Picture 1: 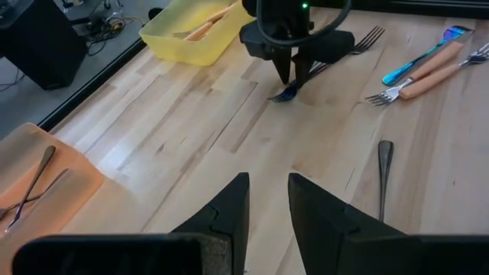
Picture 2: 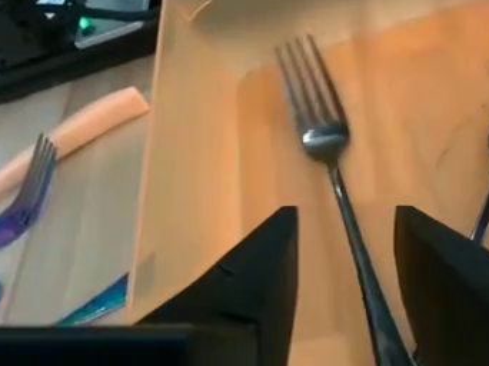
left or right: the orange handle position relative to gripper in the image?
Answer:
Left
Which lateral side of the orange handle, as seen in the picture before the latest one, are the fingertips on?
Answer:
Left
